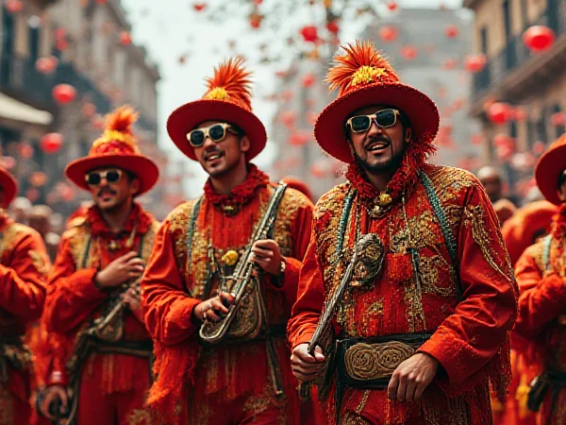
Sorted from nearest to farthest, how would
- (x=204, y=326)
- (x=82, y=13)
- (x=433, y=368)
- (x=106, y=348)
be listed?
(x=433, y=368)
(x=204, y=326)
(x=106, y=348)
(x=82, y=13)

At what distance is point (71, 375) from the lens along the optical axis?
526 centimetres

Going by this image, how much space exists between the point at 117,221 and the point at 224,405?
167 cm

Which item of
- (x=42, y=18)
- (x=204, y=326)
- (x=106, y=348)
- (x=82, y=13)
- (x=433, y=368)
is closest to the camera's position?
(x=433, y=368)

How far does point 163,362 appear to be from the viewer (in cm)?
448

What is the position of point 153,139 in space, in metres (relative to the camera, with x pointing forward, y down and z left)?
(55.06, -4.45, 7.90)

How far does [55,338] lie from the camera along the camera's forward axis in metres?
5.50

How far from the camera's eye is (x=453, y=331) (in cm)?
329

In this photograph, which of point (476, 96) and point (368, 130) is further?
point (476, 96)

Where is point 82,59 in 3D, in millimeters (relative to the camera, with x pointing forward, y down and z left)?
(38444, -6484, 8532)

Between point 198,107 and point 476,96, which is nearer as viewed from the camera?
point 198,107

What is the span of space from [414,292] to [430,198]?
38 cm

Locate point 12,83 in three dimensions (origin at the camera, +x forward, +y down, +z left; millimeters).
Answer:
(26070, -3727, 7820)

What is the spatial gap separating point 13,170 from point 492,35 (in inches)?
683

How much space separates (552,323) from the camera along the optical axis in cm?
475

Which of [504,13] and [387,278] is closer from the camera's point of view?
[387,278]

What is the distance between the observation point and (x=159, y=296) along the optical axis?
456 centimetres

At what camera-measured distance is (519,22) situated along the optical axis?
29054 millimetres

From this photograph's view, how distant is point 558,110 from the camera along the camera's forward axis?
25.6 meters

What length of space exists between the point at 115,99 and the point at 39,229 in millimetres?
33538

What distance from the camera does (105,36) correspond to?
4376 cm

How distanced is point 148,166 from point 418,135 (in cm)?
233

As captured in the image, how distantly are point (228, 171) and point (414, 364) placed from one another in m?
1.83
